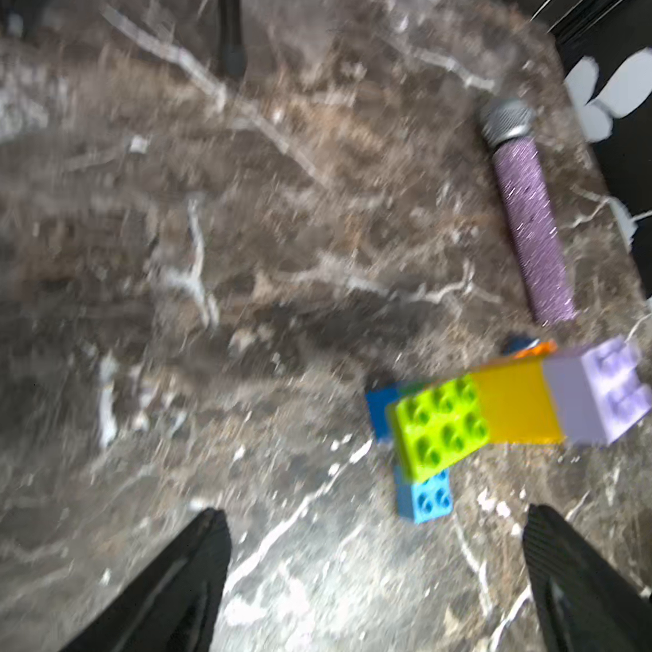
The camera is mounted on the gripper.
Operator: Which direction, left or right, would you tug the glittery pink microphone to get it farther from the middle of the image?
A) left
B) right
Robot: B
Operator: From the camera's view, which side of the glittery pink microphone, left or right, is nearer to the gripper?
A) left
B) right
Robot: A
Operator: If a loop walks image rows from top to bottom, which of the glittery pink microphone or the green toy block located at x=479, y=413 does it hit last?
A) the glittery pink microphone
B) the green toy block
Robot: B
Operator: To hold on to the green toy block located at x=479, y=413 for as long as possible while panning, which way should the camera go, left or right?
A) right
B) left
Robot: A
